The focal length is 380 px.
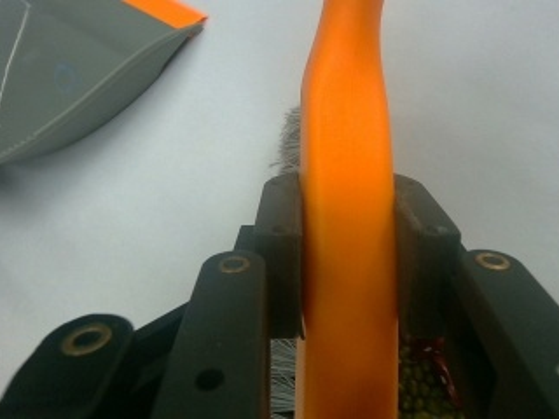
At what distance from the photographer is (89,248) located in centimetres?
19.2

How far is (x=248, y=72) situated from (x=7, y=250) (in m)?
0.157

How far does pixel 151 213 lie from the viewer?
0.607 feet

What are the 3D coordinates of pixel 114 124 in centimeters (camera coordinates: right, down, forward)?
(-8.7, -4.5, 20.9)

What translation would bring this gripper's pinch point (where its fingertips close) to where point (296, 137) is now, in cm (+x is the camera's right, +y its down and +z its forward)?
(-1.1, -3.8, 5.6)

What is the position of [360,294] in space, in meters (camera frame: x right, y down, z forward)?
(0.018, 0.019, 0.082)

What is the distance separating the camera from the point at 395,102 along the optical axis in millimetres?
155

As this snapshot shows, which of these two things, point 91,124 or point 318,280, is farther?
point 91,124

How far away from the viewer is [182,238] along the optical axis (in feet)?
0.575

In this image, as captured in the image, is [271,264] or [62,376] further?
[271,264]

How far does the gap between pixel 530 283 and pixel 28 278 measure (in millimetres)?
220

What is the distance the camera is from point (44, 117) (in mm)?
227

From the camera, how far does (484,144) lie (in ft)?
0.453

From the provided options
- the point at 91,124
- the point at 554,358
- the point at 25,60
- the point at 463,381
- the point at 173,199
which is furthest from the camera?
the point at 25,60

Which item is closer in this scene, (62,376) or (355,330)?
(62,376)

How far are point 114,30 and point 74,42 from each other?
3.0 cm

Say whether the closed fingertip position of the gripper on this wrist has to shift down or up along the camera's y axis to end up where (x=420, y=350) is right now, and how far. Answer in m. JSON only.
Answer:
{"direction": "down", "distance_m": 0.042}

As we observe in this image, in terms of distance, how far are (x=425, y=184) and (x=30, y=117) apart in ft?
0.731

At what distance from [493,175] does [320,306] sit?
0.093 m

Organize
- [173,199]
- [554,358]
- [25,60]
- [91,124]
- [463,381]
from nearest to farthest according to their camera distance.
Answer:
[554,358], [463,381], [173,199], [91,124], [25,60]

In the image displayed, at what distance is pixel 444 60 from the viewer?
0.152 m

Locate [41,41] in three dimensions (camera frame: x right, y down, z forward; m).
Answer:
(-0.146, -0.104, 0.245)

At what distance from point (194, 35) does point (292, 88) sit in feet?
0.228

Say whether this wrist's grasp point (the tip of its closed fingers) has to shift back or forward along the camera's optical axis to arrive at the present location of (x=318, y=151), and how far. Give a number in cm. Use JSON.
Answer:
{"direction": "back", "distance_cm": 3.2}

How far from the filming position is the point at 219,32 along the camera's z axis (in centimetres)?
20.0

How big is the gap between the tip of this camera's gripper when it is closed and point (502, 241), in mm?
62

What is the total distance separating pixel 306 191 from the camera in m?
0.087
